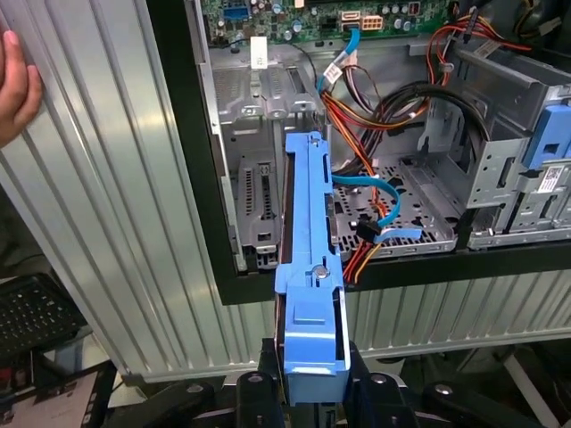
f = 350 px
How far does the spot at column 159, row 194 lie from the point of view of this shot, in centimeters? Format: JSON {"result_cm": 45}
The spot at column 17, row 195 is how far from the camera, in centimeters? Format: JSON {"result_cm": 43}
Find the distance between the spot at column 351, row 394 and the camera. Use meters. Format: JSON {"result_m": 0.12}
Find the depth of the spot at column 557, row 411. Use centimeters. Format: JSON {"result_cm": 168}
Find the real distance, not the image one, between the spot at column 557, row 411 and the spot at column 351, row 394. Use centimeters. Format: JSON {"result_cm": 221}
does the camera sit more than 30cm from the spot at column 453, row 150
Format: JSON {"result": true}
